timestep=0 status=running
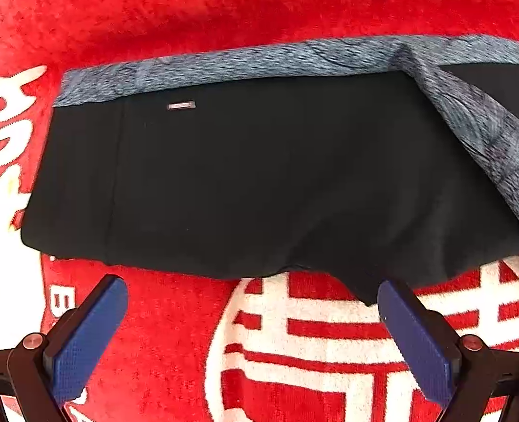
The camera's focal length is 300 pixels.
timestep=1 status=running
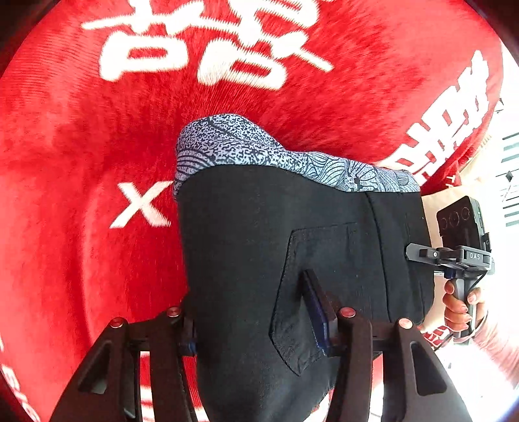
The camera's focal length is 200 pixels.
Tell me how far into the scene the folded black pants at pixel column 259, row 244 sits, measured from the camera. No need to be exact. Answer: 11 cm
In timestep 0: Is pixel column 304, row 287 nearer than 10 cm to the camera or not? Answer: no
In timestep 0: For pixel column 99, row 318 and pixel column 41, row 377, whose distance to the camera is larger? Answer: pixel column 99, row 318
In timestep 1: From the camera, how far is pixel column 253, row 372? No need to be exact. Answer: 8 cm
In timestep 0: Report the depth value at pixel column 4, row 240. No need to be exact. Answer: 22 cm
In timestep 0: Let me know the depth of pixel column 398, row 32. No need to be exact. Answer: 20 cm
